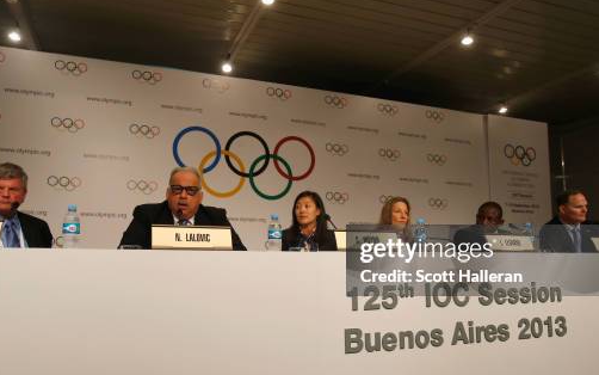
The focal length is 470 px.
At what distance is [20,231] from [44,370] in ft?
4.23

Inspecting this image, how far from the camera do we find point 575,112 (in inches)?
249

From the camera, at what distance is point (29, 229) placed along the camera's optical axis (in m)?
2.26

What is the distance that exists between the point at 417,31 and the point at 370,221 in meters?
1.72

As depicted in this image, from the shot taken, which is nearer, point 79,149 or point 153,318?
point 153,318

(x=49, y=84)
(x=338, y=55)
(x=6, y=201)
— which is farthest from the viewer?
(x=338, y=55)

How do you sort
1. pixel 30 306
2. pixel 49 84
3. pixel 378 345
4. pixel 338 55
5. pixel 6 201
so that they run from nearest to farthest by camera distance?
pixel 30 306 → pixel 378 345 → pixel 6 201 → pixel 49 84 → pixel 338 55

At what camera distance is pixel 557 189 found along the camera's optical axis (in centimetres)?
693

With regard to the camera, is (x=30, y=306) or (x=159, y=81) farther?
(x=159, y=81)

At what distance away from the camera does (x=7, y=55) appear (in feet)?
11.6

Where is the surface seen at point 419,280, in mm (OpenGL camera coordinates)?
(390, -302, -1563)

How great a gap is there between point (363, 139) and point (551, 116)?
3357 millimetres

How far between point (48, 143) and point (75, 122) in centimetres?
26

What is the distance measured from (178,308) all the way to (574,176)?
22.8 feet

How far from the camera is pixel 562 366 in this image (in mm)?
1677

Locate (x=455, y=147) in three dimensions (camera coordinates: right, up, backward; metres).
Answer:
(1.65, 0.43, -5.09)

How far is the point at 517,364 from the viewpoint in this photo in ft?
5.27

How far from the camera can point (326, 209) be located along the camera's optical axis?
4.32 metres

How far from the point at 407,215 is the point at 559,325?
1320mm

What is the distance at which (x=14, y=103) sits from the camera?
11.5ft

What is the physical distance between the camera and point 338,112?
4585mm

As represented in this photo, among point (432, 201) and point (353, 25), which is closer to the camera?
point (353, 25)

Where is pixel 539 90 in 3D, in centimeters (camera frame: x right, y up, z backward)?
(270, 110, -543)
